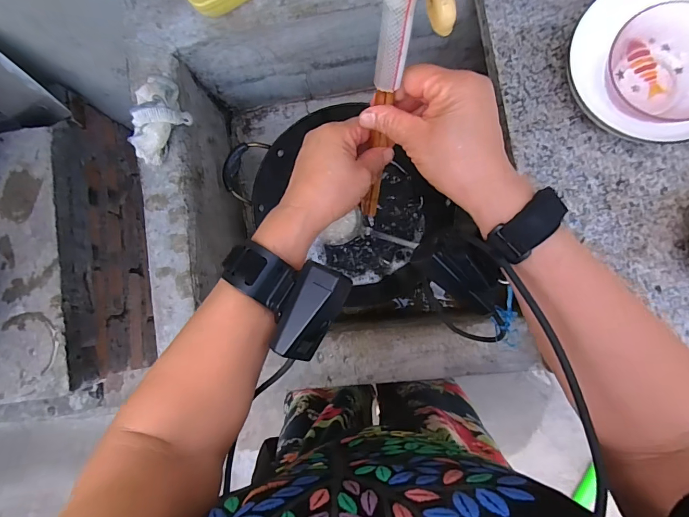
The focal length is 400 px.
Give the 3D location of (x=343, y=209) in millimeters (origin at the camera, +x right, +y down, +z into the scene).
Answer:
(-1, -39, 315)

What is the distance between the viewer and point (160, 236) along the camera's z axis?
52.1cm

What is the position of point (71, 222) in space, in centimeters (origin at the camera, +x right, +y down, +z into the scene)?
(-50.9, -6.8, 70.8)

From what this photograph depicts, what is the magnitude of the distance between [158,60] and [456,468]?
60.8 centimetres

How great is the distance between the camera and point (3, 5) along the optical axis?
0.590 metres

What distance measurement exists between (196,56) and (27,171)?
0.400 metres

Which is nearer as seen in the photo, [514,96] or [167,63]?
[514,96]

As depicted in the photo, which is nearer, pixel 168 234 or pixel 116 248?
pixel 168 234

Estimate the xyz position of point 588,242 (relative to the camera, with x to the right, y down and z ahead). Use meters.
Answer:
(0.270, -0.018, 0.460)

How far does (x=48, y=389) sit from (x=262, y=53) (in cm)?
64.7

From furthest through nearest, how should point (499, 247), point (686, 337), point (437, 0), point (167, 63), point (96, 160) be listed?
point (96, 160) → point (167, 63) → point (686, 337) → point (499, 247) → point (437, 0)

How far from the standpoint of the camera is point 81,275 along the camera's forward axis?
27.86 inches

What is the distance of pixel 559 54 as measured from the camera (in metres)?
0.476

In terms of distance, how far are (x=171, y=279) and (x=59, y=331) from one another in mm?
303

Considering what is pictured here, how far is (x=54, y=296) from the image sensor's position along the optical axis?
0.643 metres

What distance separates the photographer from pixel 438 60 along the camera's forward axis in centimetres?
63.6

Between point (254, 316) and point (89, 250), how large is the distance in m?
0.640

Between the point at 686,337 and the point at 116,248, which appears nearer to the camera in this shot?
the point at 686,337

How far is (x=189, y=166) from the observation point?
547 millimetres

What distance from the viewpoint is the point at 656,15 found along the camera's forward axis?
0.458m

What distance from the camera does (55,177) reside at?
682 millimetres

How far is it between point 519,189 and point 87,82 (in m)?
0.862

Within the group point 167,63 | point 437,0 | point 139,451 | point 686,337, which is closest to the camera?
point 437,0
